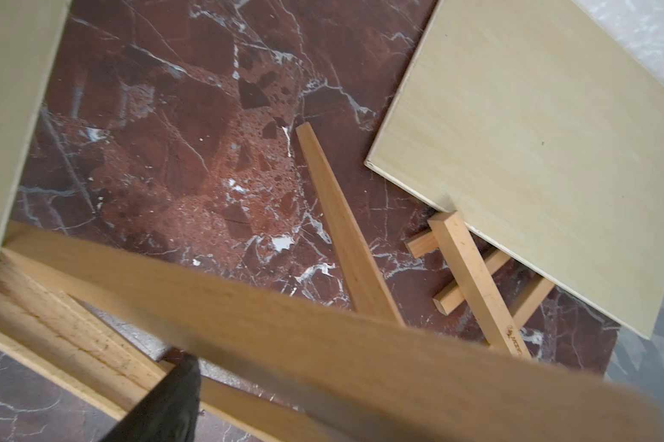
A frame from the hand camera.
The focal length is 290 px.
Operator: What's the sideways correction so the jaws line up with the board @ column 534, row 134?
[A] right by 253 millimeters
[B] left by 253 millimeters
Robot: A
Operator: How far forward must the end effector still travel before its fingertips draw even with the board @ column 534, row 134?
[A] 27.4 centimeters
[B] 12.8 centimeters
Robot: A
